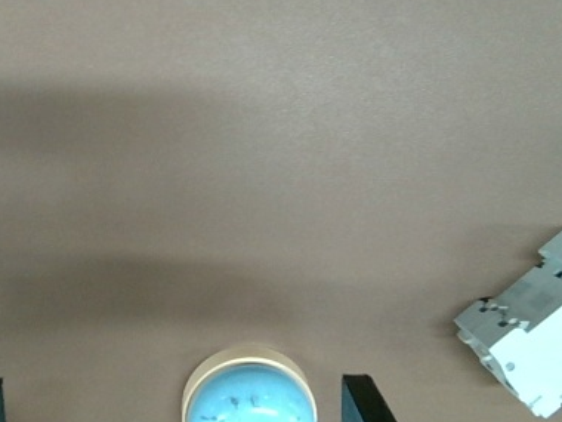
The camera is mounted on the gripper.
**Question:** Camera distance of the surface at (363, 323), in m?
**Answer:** Roughly 0.285 metres

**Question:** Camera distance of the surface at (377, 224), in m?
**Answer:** Roughly 0.276 metres

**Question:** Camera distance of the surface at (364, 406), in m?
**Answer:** Roughly 0.135 metres

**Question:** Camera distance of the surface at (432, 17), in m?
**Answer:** Roughly 0.261 metres

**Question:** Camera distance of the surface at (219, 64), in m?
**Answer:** Roughly 0.251 metres

